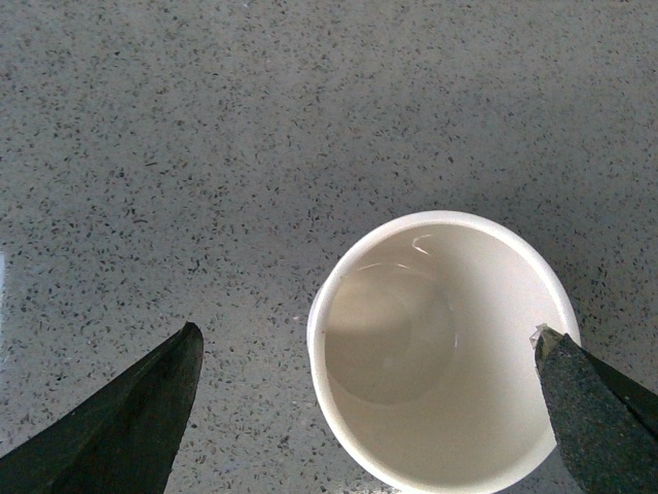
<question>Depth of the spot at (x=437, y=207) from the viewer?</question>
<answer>about 23.1 cm</answer>
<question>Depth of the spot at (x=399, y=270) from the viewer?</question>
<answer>about 21.8 cm</answer>
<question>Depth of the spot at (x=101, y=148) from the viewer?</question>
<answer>about 21.3 cm</answer>
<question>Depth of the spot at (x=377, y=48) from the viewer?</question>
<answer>about 24.2 cm</answer>
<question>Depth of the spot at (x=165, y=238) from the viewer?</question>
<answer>about 21.0 cm</answer>
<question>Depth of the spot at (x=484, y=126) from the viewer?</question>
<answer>about 24.3 cm</answer>
